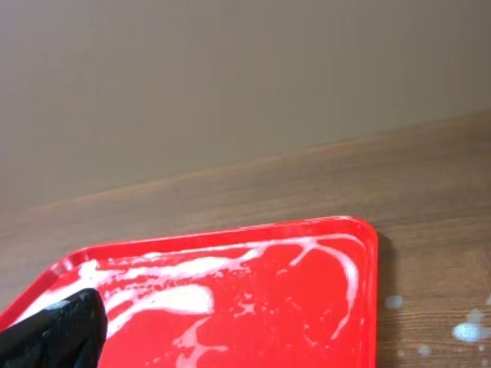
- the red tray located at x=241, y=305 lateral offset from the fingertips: 2.1 in to the left
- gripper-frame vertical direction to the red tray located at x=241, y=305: down
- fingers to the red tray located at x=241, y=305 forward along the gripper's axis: 8.2 in
